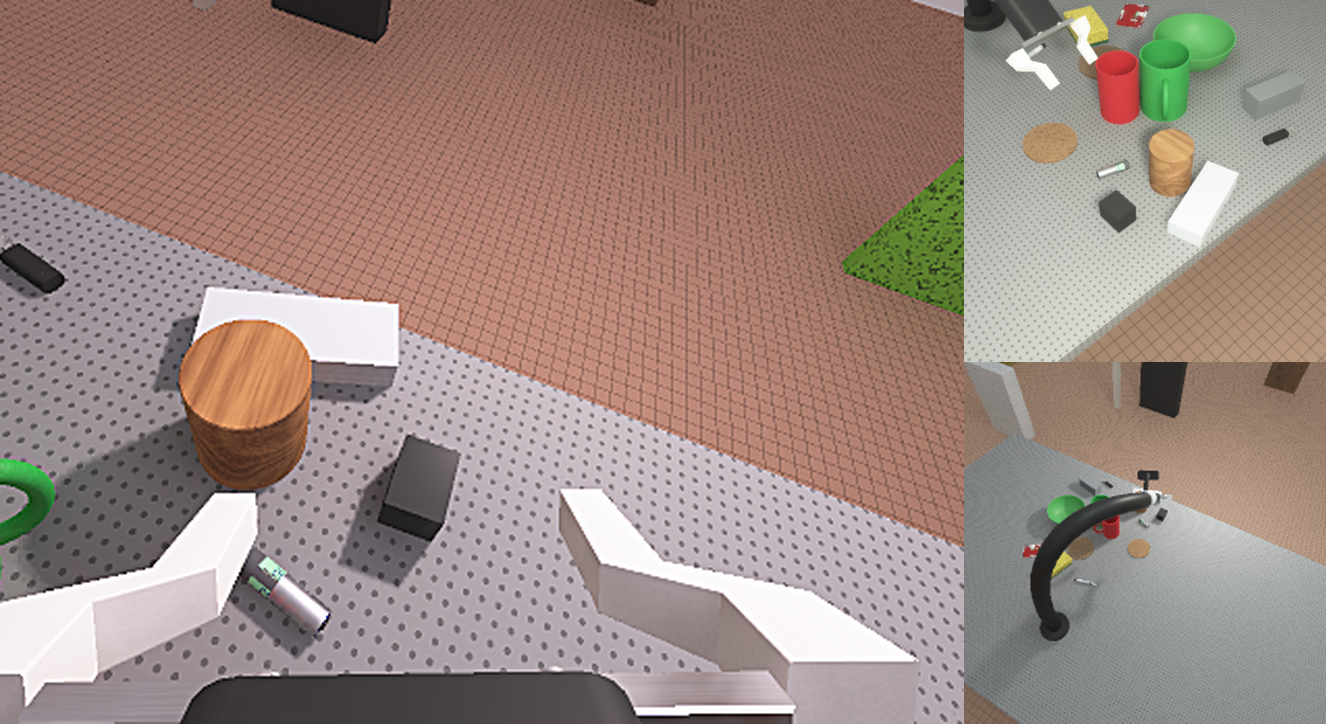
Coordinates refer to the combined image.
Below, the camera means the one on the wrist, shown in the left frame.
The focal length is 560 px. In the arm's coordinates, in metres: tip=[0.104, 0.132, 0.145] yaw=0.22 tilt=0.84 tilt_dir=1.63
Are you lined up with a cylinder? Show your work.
Cylinder: at (248, 402)
Going straight down, the gripper lands at: (339, 643)
Offset right in the picture ~ -0.055 m
Offset up in the picture ~ 0.085 m
Picture right, in the arm's axes = (cos(yaw), sin(yaw)) = (cos(0.22), sin(0.22)) = (0.976, 0.218)
Picture up, in the arm's axes = (-sin(yaw), cos(yaw)) = (-0.218, 0.976)
Move = offset right * picture right + offset up * picture up = -0.055 * (0.976, 0.218) + 0.085 * (-0.218, 0.976) = (-0.072, 0.071) m
Goal = tip + move = (0.104, 0.132) + (-0.072, 0.071) = (0.032, 0.203) m
Length of the move = sqrt((-0.072)**2 + 0.071**2) = 0.101 m
Lined up (within 0.02 m)? 0.101 >= 0.02, so no
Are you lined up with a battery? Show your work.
Battery: at (285, 591)
Going straight down, the gripper lands at: (339, 643)
Offset right in the picture ~ -0.029 m
Offset up in the picture ~ 0.019 m
Picture right, in the arm's axes = (cos(yaw), sin(yaw)) = (cos(0.22), sin(0.22)) = (0.976, 0.218)
Picture up, in the arm's axes = (-sin(yaw), cos(yaw)) = (-0.218, 0.976)
Move = offset right * picture right + offset up * picture up = -0.029 * (0.976, 0.218) + 0.019 * (-0.218, 0.976) = (-0.032, 0.012) m
Goal = tip + move = (0.104, 0.132) + (-0.032, 0.012) = (0.072, 0.144) m
Length of the move = sqrt((-0.032)**2 + 0.012**2) = 0.034 m
Lined up (within 0.02 m)? 0.034 >= 0.02, so no
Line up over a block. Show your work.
Block: at (420, 487)
Going straight down, the gripper lands at: (339, 643)
Offset right in the picture ~ 0.036 m
Offset up in the picture ~ 0.067 m
Picture right, in the arm's axes = (cos(yaw), sin(yaw)) = (cos(0.22), sin(0.22)) = (0.976, 0.218)
Picture up, in the arm's axes = (-sin(yaw), cos(yaw)) = (-0.218, 0.976)
Move = offset right * picture right + offset up * picture up = 0.036 * (0.976, 0.218) + 0.067 * (-0.218, 0.976) = (0.021, 0.073) m
Goal = tip + move = (0.104, 0.132) + (0.021, 0.073) = (0.125, 0.205) m
Length of the move = sqrt(0.021**2 + 0.073**2) = 0.076 m
Lined up before moving (within 0.02 m)? 0.076 >= 0.02, so no
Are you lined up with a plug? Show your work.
Plug: at (28, 265)
Going straight down, the gripper lands at: (339, 643)
Offset right in the picture ~ -0.220 m
Offset up in the picture ~ 0.205 m
Picture right, in the arm's axes = (cos(yaw), sin(yaw)) = (cos(0.22), sin(0.22)) = (0.976, 0.218)
Picture up, in the arm's axes = (-sin(yaw), cos(yaw)) = (-0.218, 0.976)
Move = offset right * picture right + offset up * picture up = -0.220 * (0.976, 0.218) + 0.205 * (-0.218, 0.976) = (-0.259, 0.152) m
Goal = tip + move = (0.104, 0.132) + (-0.259, 0.152) = (-0.155, 0.284) m
Length of the move = sqrt((-0.259)**2 + 0.152**2) = 0.300 m
Lined up (within 0.02 m)? 0.300 >= 0.02, so no
